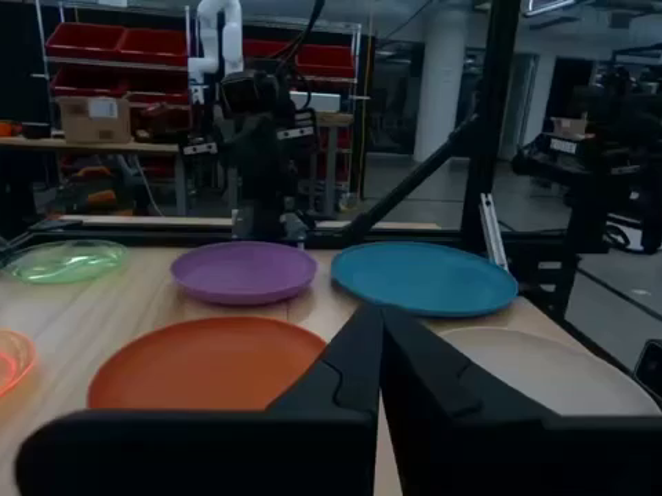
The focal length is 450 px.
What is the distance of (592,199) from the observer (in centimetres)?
80.1

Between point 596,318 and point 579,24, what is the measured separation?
3.87 meters

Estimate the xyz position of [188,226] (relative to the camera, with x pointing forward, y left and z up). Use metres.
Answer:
(0.816, 0.258, 0.038)

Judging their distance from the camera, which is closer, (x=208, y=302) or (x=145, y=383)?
(x=145, y=383)

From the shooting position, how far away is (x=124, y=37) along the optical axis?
3.23 m

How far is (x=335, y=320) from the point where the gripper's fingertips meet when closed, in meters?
0.43

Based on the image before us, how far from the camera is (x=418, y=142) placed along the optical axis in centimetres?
524.1

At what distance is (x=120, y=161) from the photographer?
3353mm

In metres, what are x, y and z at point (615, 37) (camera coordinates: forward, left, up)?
(4.859, -3.177, 2.348)

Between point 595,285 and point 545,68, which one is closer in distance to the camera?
point 595,285

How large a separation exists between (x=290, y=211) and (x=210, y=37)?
2326 millimetres

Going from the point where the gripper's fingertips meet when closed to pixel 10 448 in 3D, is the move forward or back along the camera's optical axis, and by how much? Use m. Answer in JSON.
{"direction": "forward", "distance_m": 0.214}

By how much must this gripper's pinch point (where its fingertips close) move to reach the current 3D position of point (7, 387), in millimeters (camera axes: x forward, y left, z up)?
(268, 284, -97)

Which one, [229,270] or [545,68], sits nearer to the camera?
[229,270]

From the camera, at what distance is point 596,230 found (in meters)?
0.82

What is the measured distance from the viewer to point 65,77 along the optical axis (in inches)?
129.06

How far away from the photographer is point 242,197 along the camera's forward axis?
749 mm

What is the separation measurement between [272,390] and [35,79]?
3931 millimetres

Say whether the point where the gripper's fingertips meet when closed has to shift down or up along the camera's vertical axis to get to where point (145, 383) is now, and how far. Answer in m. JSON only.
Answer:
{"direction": "down", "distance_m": 0.099}

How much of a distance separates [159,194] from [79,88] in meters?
0.93

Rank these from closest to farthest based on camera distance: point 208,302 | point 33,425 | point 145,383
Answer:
point 33,425, point 145,383, point 208,302

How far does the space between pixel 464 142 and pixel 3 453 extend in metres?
0.71

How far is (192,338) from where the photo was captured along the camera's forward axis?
0.46 meters

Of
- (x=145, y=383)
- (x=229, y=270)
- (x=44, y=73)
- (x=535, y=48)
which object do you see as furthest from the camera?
(x=535, y=48)

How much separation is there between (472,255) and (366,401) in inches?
27.96

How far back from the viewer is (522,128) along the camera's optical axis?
16.313 feet

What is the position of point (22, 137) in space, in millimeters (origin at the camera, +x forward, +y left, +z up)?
(3118, 2119, 763)
